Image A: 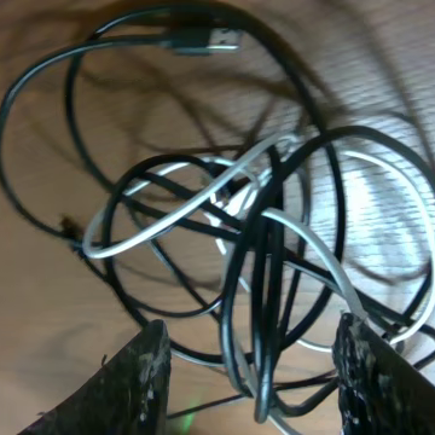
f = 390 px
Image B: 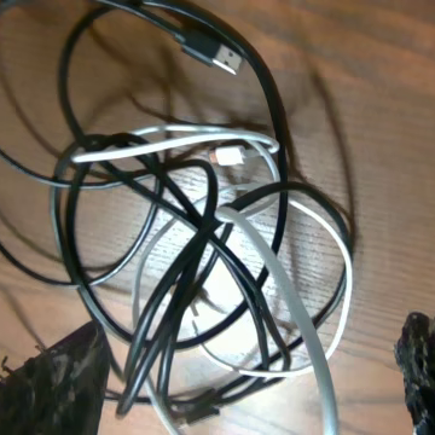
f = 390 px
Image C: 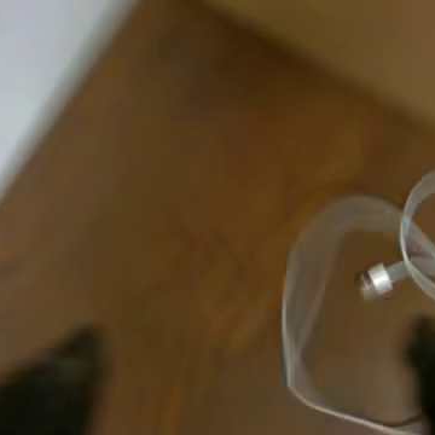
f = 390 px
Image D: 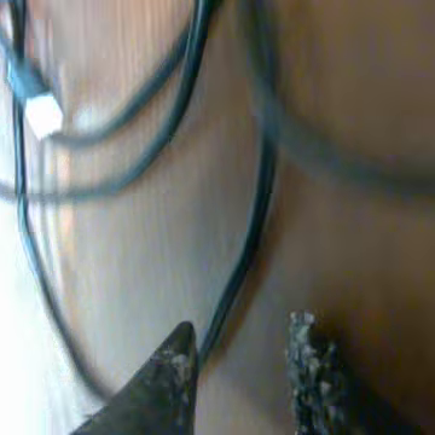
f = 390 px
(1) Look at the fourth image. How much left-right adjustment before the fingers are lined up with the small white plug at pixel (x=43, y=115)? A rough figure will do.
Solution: 0.10 metres to the left
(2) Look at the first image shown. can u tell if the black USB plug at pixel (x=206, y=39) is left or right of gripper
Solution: left
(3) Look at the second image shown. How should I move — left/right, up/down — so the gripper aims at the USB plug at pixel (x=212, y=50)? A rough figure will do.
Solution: 0.02 metres to the left, then 0.06 metres up
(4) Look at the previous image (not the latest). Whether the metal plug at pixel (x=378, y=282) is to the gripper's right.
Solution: yep
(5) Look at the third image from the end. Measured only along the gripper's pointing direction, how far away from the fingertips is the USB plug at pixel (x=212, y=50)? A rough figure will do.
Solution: 0.15 metres
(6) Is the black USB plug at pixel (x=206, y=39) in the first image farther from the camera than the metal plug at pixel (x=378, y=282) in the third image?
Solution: nope
